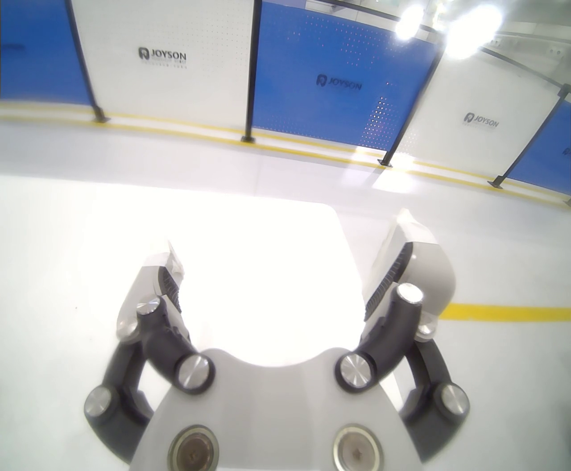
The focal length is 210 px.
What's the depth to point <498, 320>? approximately 1.225 m
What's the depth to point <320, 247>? approximately 0.382 m
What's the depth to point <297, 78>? approximately 1.793 m
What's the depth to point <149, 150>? approximately 1.859 m
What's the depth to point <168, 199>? approximately 0.417 m
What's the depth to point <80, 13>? approximately 1.496 m
